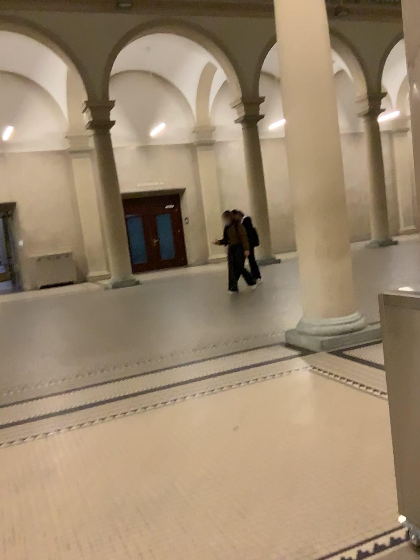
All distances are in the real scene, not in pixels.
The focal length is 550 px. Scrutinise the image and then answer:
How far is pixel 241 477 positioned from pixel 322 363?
2154 mm

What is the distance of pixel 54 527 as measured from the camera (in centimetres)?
267

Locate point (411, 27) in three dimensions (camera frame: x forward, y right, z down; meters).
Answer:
(1.28, 0.47, -0.59)

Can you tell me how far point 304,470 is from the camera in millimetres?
2951

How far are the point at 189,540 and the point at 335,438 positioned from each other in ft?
4.04

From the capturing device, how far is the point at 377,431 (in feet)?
10.9

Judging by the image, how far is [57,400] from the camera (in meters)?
4.71

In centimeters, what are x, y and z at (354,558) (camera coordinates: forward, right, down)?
(213, 55, 107)

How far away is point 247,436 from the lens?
3.52 m

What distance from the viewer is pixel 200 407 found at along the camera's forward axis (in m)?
4.18

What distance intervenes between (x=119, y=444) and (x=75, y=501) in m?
0.74

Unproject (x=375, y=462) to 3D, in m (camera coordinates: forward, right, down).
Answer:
(2.93, 0.88, 0.97)

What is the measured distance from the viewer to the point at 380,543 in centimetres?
220

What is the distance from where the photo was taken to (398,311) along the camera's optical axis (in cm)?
182

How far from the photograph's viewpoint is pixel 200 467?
3146 millimetres
